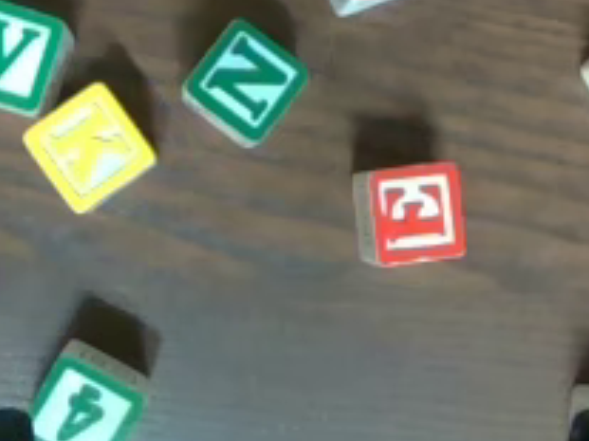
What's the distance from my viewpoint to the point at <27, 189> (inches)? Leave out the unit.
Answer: 12.2
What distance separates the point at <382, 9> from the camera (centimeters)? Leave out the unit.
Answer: 32.4
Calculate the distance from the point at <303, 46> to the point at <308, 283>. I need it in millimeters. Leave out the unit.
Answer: 82
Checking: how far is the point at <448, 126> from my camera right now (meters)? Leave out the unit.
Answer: 0.328
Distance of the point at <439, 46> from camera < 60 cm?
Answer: Yes.
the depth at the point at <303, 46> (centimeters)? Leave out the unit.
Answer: 32.1
